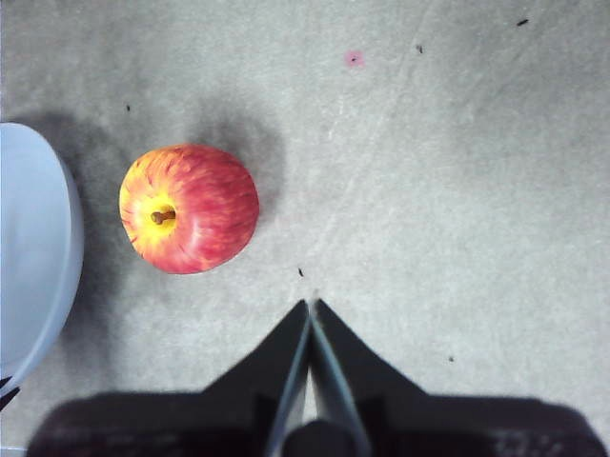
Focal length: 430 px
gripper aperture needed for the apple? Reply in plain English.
About 8 centimeters.
